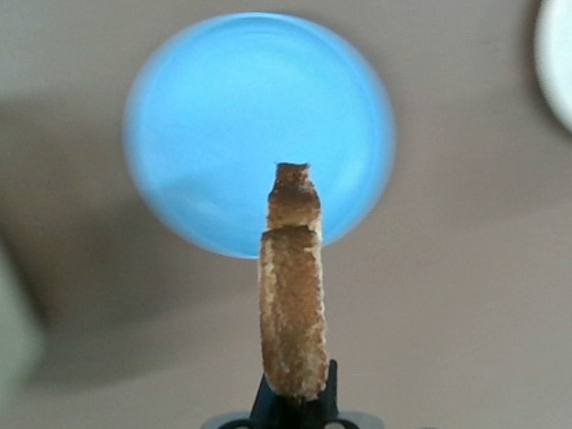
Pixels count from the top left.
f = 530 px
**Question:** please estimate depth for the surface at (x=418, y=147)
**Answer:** It's 44.5 centimeters away.

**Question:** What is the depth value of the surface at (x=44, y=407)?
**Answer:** Roughly 54.4 centimeters.

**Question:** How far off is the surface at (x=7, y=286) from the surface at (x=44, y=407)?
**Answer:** It's about 14.9 centimeters.

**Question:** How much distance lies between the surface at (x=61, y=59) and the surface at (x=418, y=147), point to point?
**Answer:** Roughly 29.4 centimeters in a straight line.

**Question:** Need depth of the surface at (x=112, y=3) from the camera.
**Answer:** It's 40.6 centimeters away.

